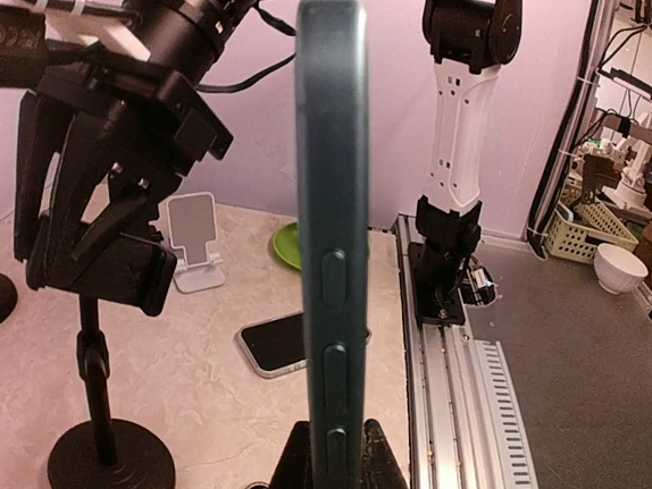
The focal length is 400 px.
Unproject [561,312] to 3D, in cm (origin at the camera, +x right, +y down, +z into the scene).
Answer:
(38.4, 11.3, 57.2)

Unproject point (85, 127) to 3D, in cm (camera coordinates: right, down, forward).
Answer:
(-9.2, -4.4, 13.0)

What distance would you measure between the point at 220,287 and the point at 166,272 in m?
0.34

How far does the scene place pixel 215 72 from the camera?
0.68 metres

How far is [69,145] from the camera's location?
0.435 ft

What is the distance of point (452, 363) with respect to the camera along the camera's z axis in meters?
0.46

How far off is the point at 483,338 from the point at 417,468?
0.738ft

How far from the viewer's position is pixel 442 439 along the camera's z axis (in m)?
0.36

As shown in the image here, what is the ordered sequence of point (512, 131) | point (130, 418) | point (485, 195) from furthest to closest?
point (485, 195), point (512, 131), point (130, 418)

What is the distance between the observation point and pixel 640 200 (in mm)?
1030

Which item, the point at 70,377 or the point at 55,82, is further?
the point at 70,377

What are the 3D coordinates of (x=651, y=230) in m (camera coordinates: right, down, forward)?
(2.576, -0.096, 2.447)

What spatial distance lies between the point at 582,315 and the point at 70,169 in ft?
2.29

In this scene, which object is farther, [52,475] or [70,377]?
[70,377]

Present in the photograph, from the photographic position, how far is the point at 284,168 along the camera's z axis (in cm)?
76.8

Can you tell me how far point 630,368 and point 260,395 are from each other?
534 mm

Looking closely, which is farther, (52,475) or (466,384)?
(466,384)

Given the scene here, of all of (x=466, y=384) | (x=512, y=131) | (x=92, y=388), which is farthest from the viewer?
(x=512, y=131)

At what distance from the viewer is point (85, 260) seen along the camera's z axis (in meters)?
0.16

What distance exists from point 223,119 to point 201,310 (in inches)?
15.90

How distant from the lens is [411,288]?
58.3 centimetres

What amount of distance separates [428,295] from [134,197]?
0.46 metres

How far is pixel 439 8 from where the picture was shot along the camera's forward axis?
0.35m
